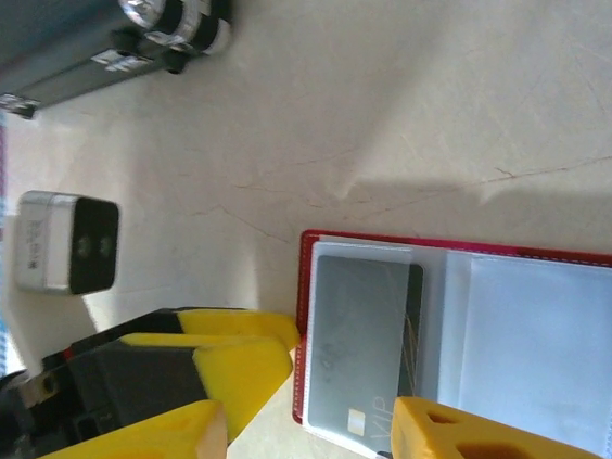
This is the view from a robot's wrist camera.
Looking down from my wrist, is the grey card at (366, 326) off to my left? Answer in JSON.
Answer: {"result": false}
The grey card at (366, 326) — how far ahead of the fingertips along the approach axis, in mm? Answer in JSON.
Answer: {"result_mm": 92}
